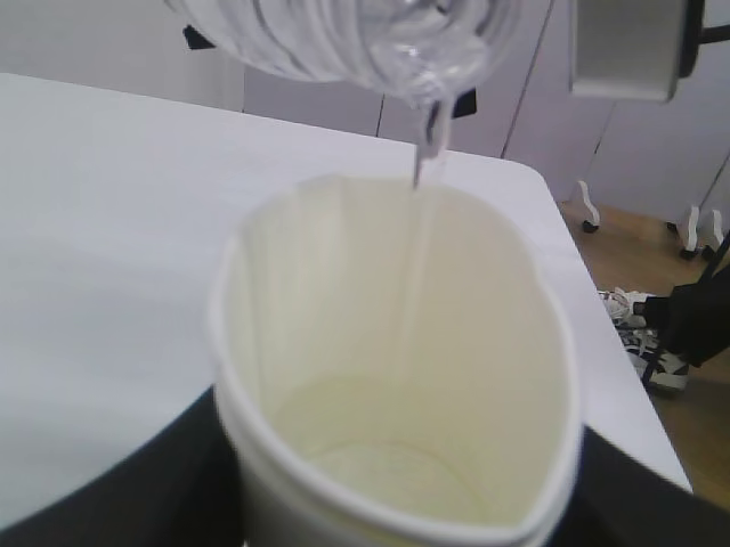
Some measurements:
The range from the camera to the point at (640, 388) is twenty-nine centimetres.
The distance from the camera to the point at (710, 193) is two hundred five centimetres.
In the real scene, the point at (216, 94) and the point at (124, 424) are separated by one hundred thirty-three centimetres, point to point.
